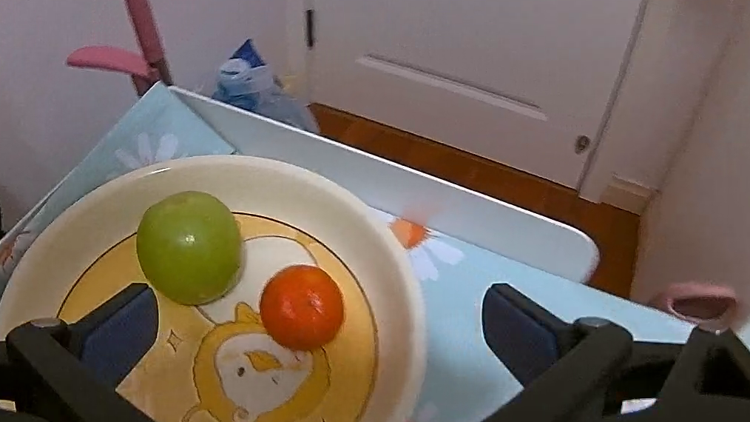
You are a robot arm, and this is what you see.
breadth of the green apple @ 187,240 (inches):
2.0
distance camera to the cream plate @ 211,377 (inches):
9.4
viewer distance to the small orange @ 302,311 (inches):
9.1
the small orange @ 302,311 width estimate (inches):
1.5
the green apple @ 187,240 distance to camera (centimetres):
24.5
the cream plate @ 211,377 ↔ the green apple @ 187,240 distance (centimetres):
6.5
